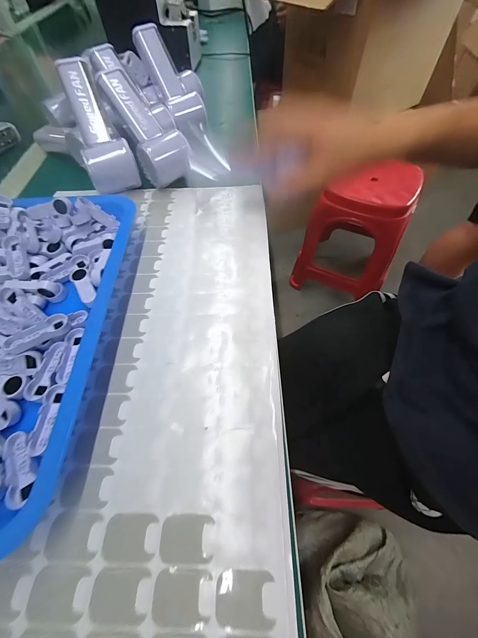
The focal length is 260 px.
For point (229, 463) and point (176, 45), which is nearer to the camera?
point (229, 463)

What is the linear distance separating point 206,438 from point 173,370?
2.46 inches

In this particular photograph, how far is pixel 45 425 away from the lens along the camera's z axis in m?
0.20

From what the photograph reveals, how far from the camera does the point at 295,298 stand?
3.755ft

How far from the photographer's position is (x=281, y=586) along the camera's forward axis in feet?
0.49

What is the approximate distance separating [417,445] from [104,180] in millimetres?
504

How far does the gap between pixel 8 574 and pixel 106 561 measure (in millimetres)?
59

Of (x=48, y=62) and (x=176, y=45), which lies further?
(x=48, y=62)

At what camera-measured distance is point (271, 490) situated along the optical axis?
0.17m

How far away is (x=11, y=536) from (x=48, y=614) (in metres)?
0.05

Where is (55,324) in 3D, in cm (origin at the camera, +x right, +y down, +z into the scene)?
(-16.7, 0.5, 23.7)

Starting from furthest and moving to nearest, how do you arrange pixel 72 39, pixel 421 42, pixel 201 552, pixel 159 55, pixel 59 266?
1. pixel 72 39
2. pixel 421 42
3. pixel 159 55
4. pixel 59 266
5. pixel 201 552

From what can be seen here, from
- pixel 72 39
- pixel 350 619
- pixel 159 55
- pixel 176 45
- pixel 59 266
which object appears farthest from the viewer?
pixel 72 39

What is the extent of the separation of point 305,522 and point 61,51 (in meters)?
2.01

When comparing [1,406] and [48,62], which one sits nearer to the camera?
[1,406]

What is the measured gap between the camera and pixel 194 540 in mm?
164

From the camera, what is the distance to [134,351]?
0.24 metres

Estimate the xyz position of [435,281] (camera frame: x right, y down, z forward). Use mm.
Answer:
(278, -54, 369)

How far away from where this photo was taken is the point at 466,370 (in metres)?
0.29

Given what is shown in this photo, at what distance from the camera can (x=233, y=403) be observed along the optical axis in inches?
8.18

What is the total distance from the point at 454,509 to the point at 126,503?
0.34 meters

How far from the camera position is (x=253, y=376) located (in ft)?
0.72

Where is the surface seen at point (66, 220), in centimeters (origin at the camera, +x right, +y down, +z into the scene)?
(-19.0, -10.8, 28.7)
